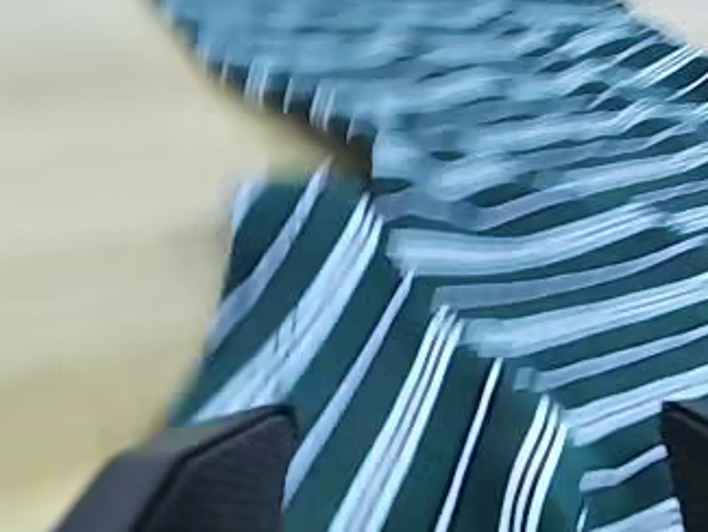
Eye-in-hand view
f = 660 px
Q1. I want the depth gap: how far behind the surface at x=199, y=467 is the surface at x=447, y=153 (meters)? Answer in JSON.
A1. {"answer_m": 0.190}

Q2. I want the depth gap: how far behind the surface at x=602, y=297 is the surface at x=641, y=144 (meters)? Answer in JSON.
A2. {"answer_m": 0.081}

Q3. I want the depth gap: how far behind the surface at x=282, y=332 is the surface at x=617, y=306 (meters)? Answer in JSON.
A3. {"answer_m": 0.038}

